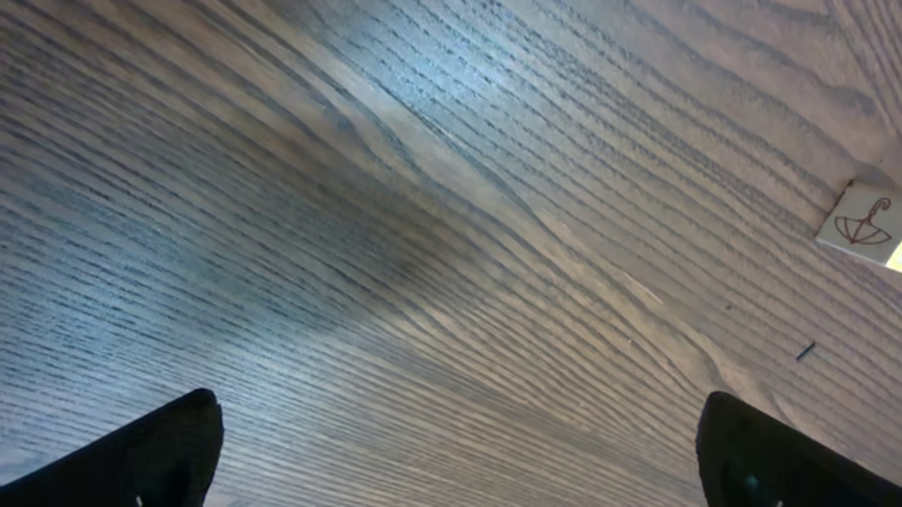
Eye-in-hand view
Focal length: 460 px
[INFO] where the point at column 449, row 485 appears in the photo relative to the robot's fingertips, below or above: below
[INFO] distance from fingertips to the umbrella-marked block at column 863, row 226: 8.4 inches
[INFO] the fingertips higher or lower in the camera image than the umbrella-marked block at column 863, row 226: lower
